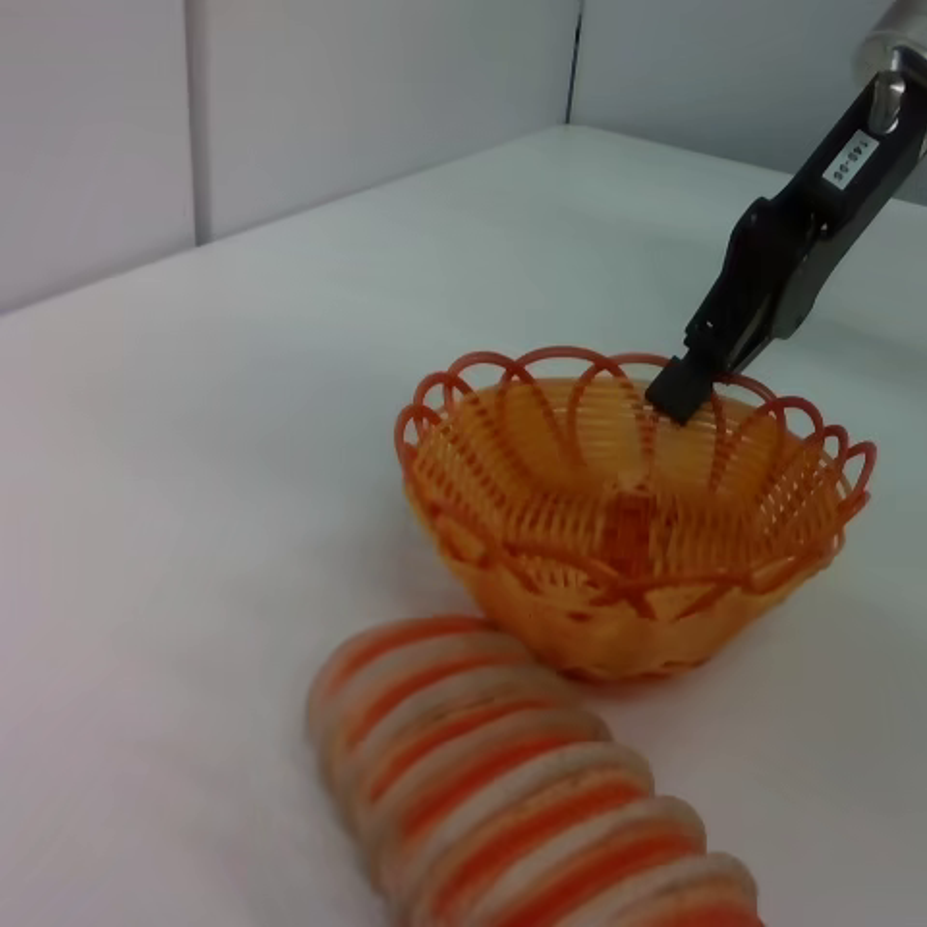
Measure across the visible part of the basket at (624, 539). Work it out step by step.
Physical span ≈ 12.5 cm
Opposite edges: (402, 466), (825, 565)
Span in the image = √((825 − 402)² + (565 − 466)²) = 434 px
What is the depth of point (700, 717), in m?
0.325
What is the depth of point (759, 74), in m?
0.848
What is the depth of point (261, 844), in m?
0.268
